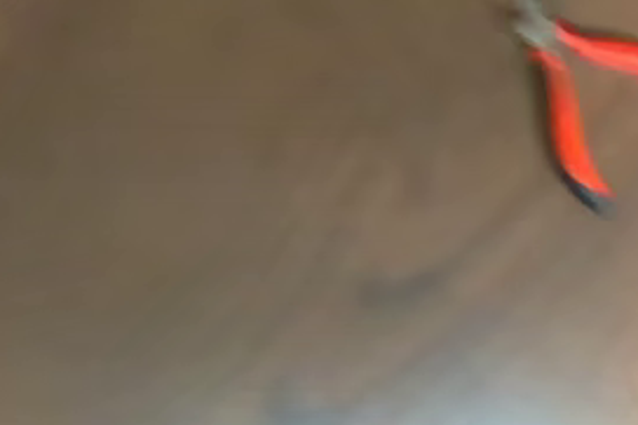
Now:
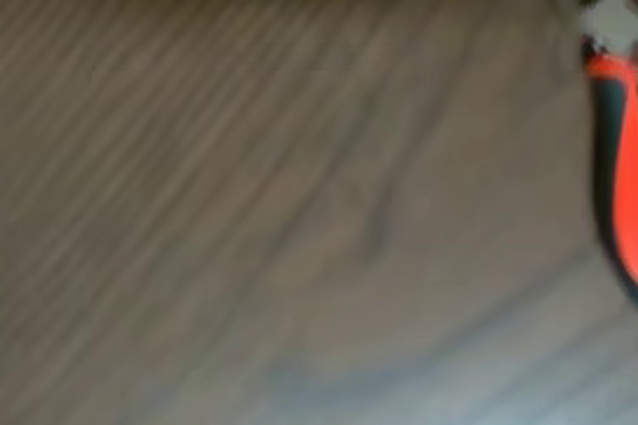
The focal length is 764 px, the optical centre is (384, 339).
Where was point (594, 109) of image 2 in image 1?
[533, 82]
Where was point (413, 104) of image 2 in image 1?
[424, 96]
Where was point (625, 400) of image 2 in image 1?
[581, 266]
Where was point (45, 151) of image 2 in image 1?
[193, 157]
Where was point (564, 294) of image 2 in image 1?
[533, 203]
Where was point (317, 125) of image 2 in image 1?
[367, 117]
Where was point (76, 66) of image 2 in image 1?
[208, 99]
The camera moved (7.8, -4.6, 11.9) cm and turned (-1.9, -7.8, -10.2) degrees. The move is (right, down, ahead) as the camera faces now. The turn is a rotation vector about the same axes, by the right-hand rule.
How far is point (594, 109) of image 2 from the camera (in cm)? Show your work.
Match in image 1: (533, 82)
Lens distortion: small
Corrected for the turn = (533, 82) rotated by (1.9, 7.8, 10.2) degrees = (695, 84)
Shift in x = 695 - 594 = 101 px
Pixels from centre = 695 - 384 = 311 px
Depth = (focal length * move right - pixels from centre * move ahead) / shift = (764 * 7.8 - 311 * 11.9) / 101 = (5959.2 - 3700.9) / 101 = 2258.3 / 101 = 22.4 cm
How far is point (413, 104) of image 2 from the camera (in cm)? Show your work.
Match in image 1: (424, 96)
Lens distortion: small
Corrected for the turn = (424, 96) rotated by (1.9, 7.8, 10.2) degrees = (577, 83)
Shift in x = 577 - 413 = 164 px
Pixels from centre = 577 - 384 = 193 px
Depth = (focal length * move right - pixels from centre * move ahead) / shift = (764 * 7.8 - 193 * 11.9) / 164 = (5959.2 - 2296.7) / 164 = 3662.5 / 164 = 22.3 cm
